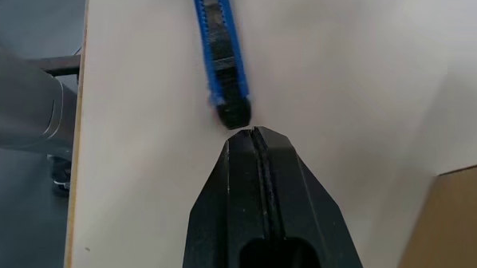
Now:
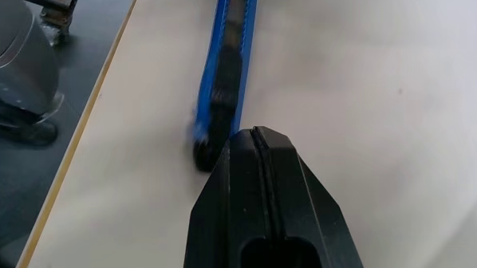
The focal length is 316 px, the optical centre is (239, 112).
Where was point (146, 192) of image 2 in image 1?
[184, 170]
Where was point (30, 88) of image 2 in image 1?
hidden
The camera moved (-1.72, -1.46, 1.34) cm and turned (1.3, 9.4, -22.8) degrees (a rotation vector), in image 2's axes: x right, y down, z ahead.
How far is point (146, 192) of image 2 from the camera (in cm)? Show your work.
Match in image 1: (184, 170)
Lens distortion: small
Corrected for the turn = (184, 170) rotated by (-1.3, -9.4, 22.8) degrees = (109, 142)
Parallax in y = 142 - 192 = -50 px
Pixels from centre = 142 - 112 = 30 px
Depth = (focal length · move down - pixels from centre · move ahead) / parallax = (316 · (-1.46) - 30 · 1.34) / (-50) = (-461.36 - 40.2) / (-50) = -501.56 / (-50) = 10.0 cm
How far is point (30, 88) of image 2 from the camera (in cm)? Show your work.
Match in image 1: hidden, so can't triangulate
Depth by eye ≈ 37.1 cm
